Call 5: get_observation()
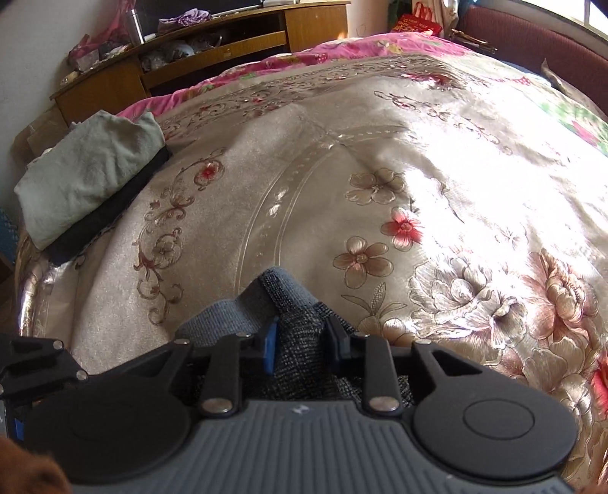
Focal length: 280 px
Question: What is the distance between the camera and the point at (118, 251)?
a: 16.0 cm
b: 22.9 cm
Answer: b

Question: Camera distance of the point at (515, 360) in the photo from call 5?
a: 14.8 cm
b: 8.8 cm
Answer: a

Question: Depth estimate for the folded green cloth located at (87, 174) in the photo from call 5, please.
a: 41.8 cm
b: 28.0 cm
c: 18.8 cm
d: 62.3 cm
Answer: b

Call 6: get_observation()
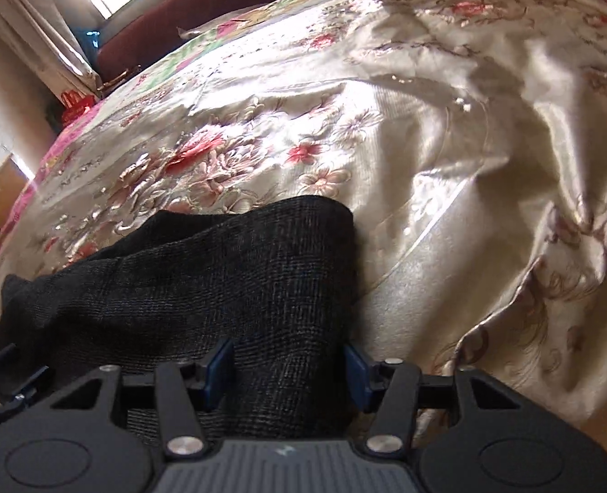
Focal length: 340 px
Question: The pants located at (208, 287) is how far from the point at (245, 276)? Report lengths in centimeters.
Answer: 2.6 cm.

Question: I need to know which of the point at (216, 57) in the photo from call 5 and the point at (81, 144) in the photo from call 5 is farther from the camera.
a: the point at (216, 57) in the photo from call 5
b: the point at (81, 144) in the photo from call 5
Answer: a

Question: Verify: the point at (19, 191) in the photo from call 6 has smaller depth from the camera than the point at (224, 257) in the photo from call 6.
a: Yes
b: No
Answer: b

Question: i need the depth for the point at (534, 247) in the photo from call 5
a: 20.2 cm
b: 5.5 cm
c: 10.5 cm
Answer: a

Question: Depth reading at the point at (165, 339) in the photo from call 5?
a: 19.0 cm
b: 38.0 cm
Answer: a

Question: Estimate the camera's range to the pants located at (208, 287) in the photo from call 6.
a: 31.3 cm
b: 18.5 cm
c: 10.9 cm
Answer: b

